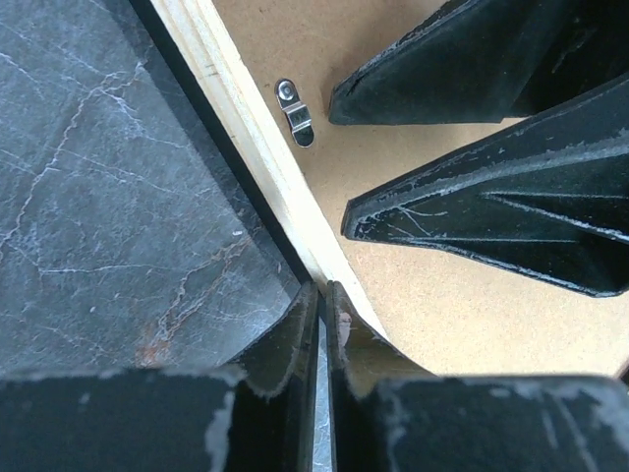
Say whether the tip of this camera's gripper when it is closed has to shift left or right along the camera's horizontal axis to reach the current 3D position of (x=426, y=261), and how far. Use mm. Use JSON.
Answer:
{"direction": "right", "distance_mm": 47}

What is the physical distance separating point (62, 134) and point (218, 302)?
7.2cm

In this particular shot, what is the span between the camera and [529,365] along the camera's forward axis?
0.238 meters

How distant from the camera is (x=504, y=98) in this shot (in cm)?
14.1

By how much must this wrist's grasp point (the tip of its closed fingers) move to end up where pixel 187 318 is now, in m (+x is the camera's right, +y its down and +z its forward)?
(-0.047, 0.010, 0.000)

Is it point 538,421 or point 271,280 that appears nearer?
point 538,421

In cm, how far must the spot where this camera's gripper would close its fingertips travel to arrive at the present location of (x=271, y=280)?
2.2

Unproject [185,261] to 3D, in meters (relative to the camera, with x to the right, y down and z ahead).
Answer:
(-0.044, 0.009, 0.145)

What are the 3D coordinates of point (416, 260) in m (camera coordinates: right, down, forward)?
(0.044, 0.010, 0.183)

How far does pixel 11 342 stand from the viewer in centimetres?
12.6

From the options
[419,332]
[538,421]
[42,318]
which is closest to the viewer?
[538,421]

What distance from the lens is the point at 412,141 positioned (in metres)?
0.170

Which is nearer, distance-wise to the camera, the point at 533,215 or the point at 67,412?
the point at 67,412

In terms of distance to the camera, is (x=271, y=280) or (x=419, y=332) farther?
(x=419, y=332)

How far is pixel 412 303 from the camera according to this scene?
0.187m

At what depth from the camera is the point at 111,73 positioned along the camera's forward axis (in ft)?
0.406

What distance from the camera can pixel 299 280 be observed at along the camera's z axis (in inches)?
6.54

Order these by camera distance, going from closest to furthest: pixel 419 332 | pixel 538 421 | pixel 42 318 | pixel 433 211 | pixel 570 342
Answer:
pixel 538 421, pixel 433 211, pixel 42 318, pixel 419 332, pixel 570 342

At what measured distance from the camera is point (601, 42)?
12.0 centimetres

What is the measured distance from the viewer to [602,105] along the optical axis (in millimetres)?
82

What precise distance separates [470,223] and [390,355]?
0.048m

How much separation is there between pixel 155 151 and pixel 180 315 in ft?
0.183

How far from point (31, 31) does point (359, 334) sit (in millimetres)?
116

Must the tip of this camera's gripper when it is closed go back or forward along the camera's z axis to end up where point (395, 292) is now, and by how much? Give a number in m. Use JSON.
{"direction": "forward", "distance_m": 0.032}

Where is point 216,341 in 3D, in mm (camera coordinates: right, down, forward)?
(-36, 39, 157)

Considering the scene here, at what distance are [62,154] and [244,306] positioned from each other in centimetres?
7.7

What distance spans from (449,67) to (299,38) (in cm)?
4.9
